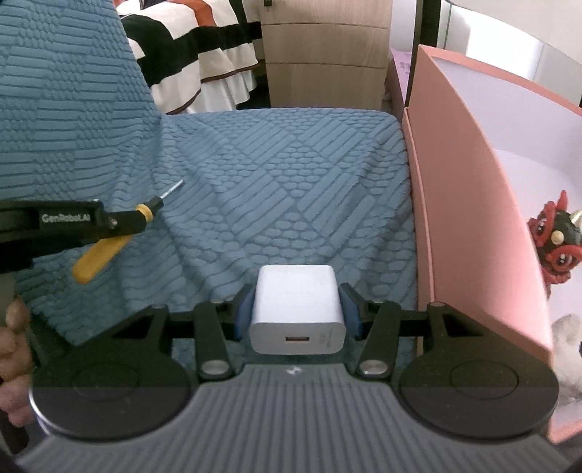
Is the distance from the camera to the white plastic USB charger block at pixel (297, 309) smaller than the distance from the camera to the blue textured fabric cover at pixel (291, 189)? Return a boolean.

true

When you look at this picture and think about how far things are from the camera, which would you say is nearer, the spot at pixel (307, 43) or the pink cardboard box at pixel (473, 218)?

The pink cardboard box at pixel (473, 218) is nearer the lens.

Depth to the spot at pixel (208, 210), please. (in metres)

Estimated at 0.257m.

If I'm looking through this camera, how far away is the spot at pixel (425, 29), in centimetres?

Roughly 22.6cm.

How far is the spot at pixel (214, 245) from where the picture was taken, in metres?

0.230m.

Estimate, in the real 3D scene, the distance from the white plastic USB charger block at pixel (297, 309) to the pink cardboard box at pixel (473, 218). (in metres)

That's roughly 0.100m.

